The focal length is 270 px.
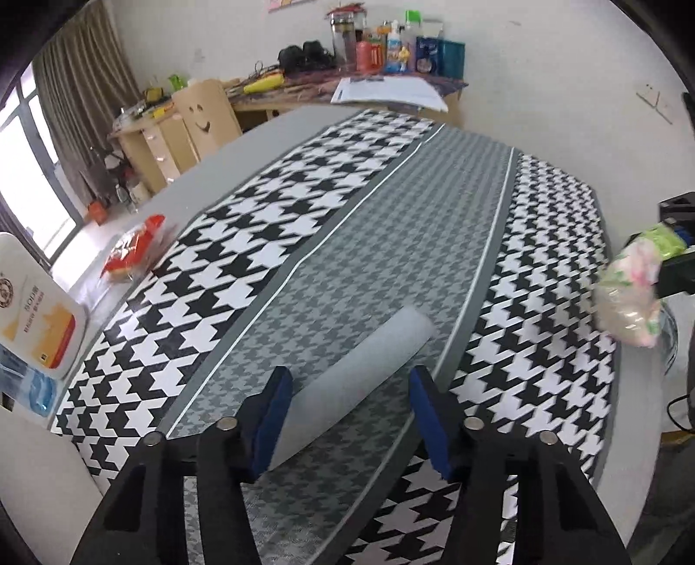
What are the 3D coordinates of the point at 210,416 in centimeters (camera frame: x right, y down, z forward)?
(-7.7, 6.2, 12.3)

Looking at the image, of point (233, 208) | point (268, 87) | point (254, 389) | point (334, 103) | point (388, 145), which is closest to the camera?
point (254, 389)

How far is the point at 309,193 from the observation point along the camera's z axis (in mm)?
220

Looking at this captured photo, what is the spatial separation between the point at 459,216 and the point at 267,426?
0.195 m

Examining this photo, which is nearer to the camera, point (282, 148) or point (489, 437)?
point (489, 437)

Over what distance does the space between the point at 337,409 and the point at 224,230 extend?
0.170 meters

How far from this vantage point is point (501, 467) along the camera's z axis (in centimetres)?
5.4

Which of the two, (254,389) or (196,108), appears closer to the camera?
(254,389)

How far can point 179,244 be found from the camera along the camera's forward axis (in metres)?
0.198

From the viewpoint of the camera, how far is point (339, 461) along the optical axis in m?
0.109

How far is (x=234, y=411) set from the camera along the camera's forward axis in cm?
12.4

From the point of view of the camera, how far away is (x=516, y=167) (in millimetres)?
243

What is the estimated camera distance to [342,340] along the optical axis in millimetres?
143

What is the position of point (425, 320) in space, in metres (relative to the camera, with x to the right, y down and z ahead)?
(0.041, 0.009, 0.141)

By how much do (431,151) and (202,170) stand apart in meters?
0.287

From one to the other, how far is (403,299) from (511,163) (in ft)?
0.828

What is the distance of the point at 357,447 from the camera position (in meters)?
0.113
